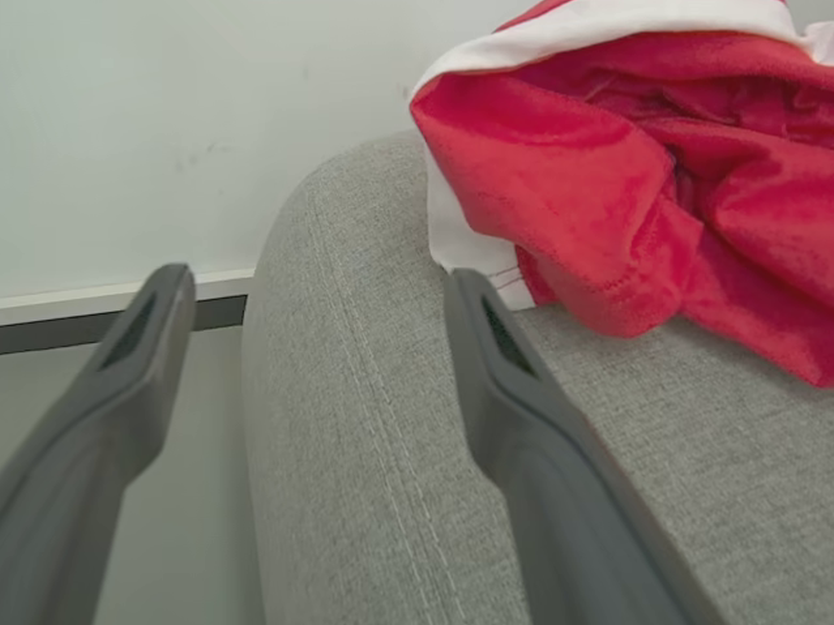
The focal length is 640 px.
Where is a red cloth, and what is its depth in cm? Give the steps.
Pixel: (709, 176)
Endpoints: (699, 323), (760, 36)
Apparent span = √((760 − 699)² + (323 − 36)²) = 293 px
Real span ≈ 8.3 cm
Distance = focal length × real span ÷ apparent span = 640 × 8.3 ÷ 293 = 18.1 cm
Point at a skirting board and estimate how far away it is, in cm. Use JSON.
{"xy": [76, 303], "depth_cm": 63.1}
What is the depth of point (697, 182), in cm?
19.9
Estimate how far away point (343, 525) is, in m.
0.195
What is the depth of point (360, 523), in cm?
19.0
